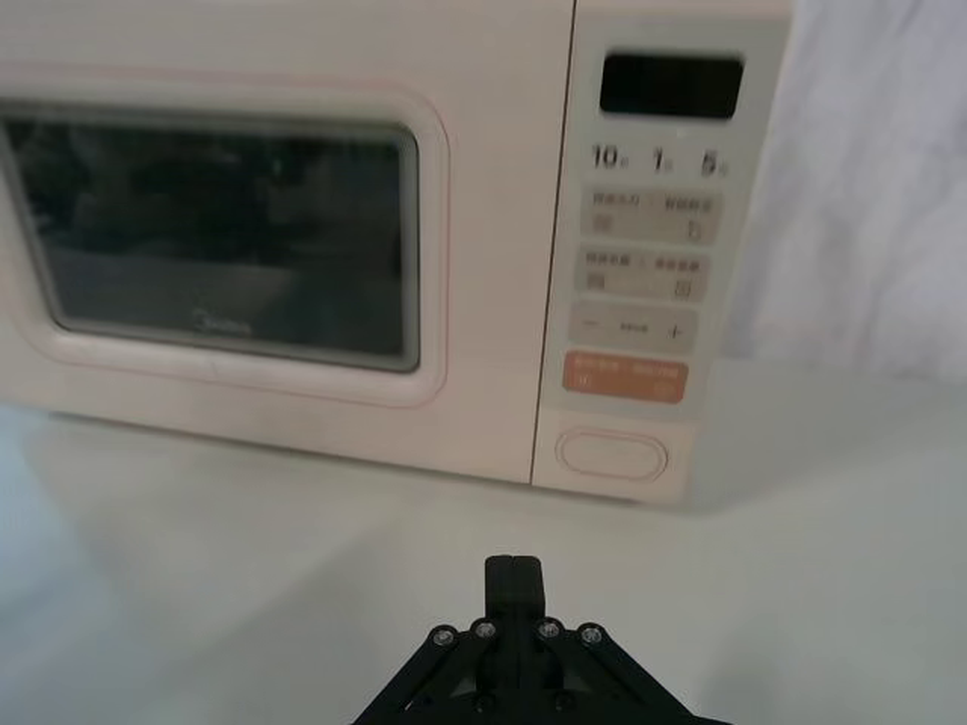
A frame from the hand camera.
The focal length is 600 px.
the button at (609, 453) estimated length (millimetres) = 57
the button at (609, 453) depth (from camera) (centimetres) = 31
